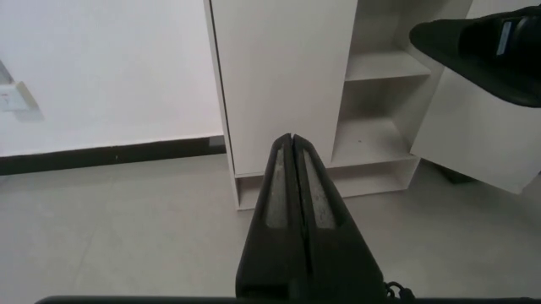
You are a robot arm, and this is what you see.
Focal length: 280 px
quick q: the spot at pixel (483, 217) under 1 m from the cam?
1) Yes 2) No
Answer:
1
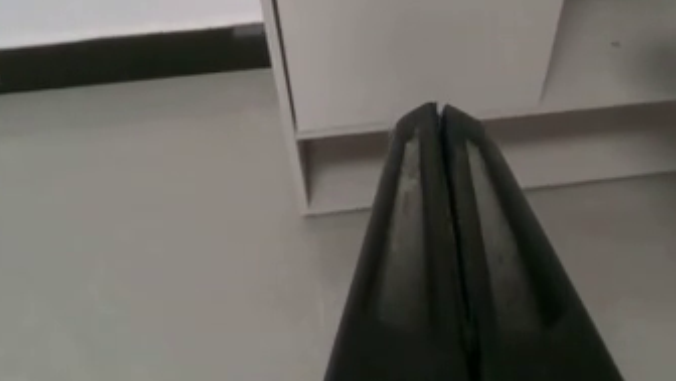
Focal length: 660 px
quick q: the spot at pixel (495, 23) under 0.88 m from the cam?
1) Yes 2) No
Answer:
1
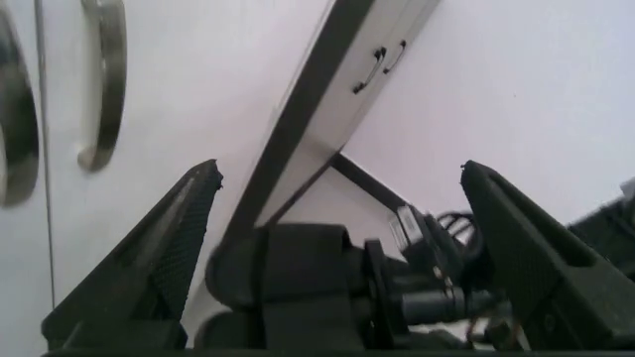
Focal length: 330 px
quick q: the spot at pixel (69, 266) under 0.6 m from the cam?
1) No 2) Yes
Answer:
2
